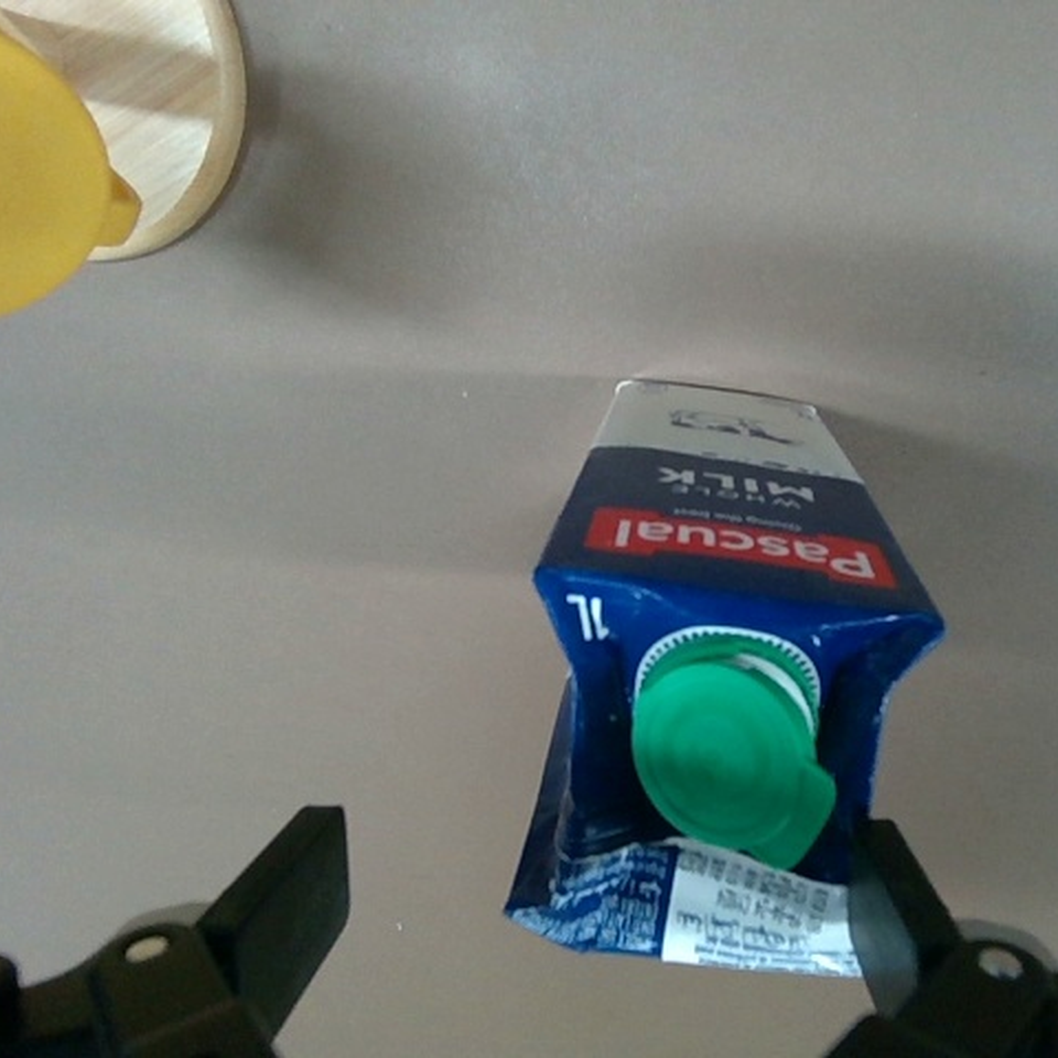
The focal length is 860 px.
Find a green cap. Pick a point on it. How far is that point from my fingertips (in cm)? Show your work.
Where the fingertips would meet: pixel (599, 861), depth: about 16.4 cm
Green cap: pixel (726, 695), depth: about 13.3 cm
Ahead = object depth - fingertip depth = 13.3 - 16.4 = -3.1 cm
Right of the fingertips: about 2.2 cm
Down from the fingertips: about -3.8 cm
Distance = sqrt(ahead^2 + right^2 + down^2) = sqrt((-3.1)^2 + 2.2^2 + (-3.8)^2) = 5.4 cm
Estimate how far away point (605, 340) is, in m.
0.317
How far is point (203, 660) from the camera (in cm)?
37.3
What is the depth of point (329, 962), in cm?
42.8
